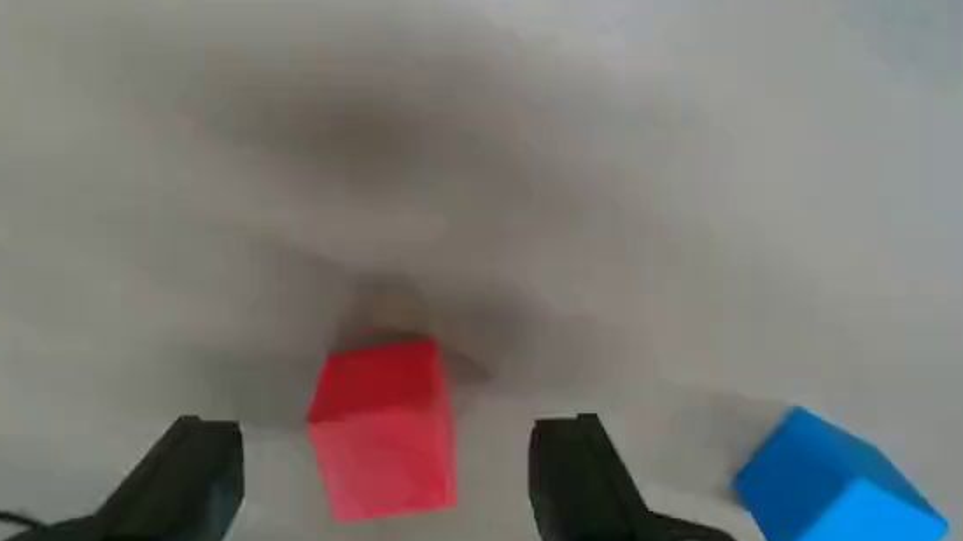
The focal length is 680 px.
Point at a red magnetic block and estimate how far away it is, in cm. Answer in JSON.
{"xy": [382, 426], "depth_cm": 17.6}
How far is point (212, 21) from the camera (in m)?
0.177
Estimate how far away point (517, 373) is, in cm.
21.3
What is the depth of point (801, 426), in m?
0.212
